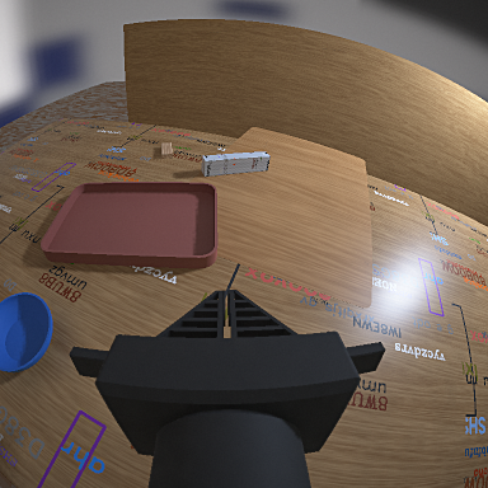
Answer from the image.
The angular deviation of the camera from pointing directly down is 46°.
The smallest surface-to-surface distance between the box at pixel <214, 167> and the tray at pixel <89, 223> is 4.6 cm.
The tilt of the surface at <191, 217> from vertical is 90°.
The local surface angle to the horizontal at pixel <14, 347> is 0°.
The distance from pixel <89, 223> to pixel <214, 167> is 21.1 cm.
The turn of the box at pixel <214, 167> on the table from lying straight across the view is 22°.
